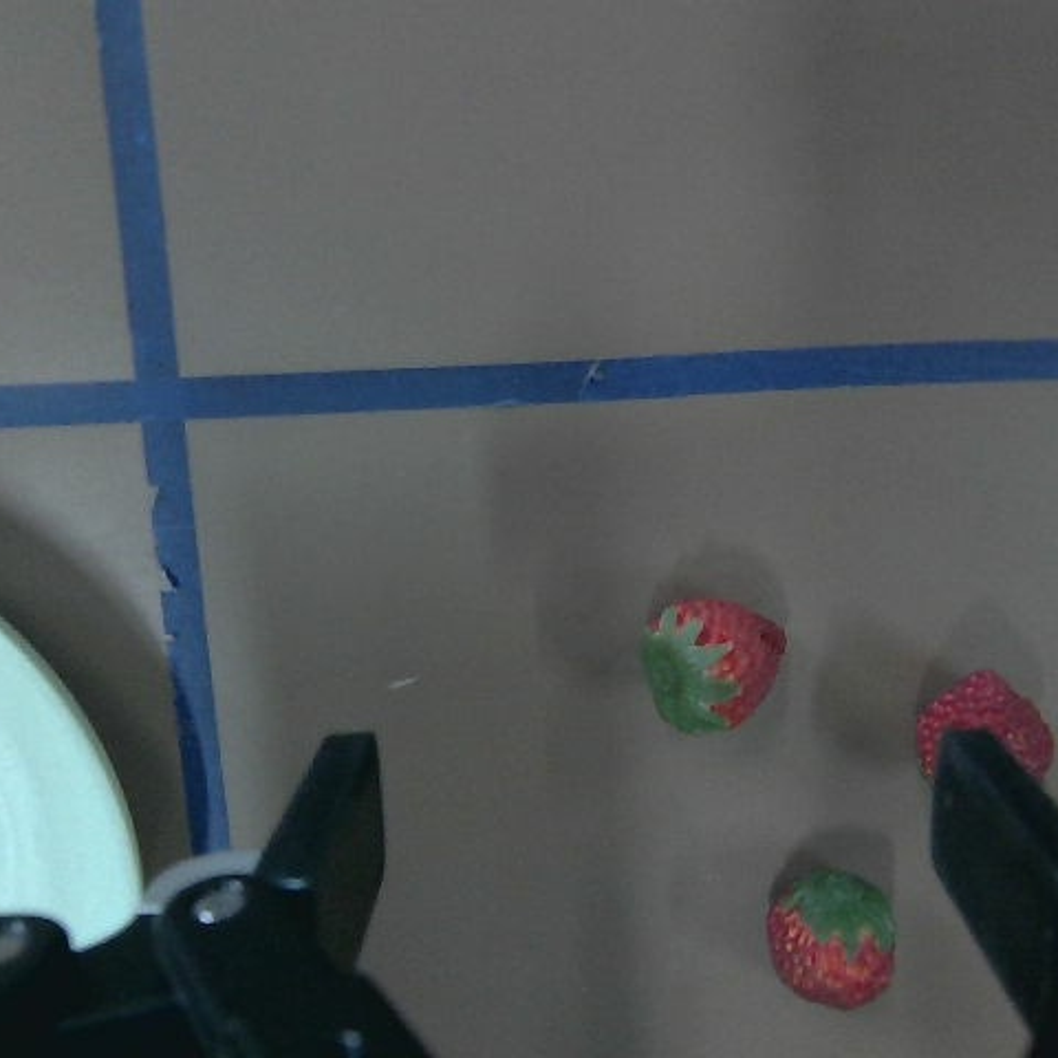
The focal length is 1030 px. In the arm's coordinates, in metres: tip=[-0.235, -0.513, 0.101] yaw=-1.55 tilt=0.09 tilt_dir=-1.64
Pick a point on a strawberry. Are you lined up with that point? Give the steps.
Strawberry: at (713, 655)
Going straight down, the gripper lands at: (602, 599)
Error right in the image ≈ 0.023 m
Error up in the image ≈ -0.007 m
Image right, in the arm's axes = (cos(yaw), sin(yaw)) = (cos(-1.55), sin(-1.55)) = (0.021, -1.000)
Image up, in the arm's axes = (-sin(yaw), cos(yaw)) = (1.000, 0.021)
Move = error right · image right + error up · image up = 0.023 · (0.021, -1.000) + (-0.007) · (1.000, 0.021) = (-0.007, -0.023) m
Goal = tip + move = (-0.235, -0.513) + (-0.007, -0.023) = (-0.242, -0.536) m
Distance to move = √((-0.007)² + (-0.023)²) = 0.024 m
Lined up (within 0.02 m)? 0.024 ≥ 0.02, so no
